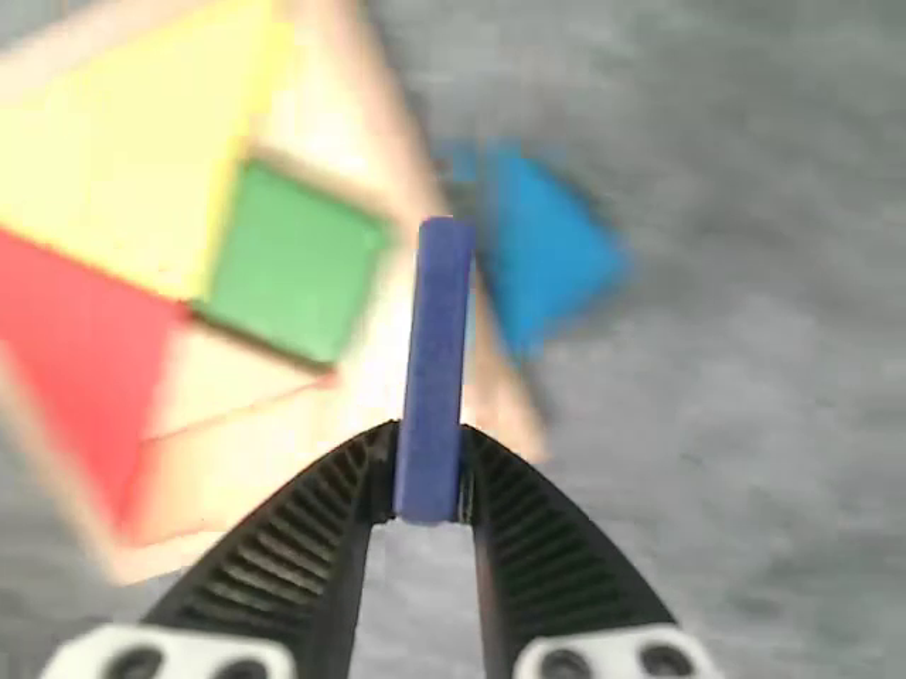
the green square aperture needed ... 3.5 cm
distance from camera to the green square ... 14.3 cm
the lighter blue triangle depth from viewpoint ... 14.2 cm
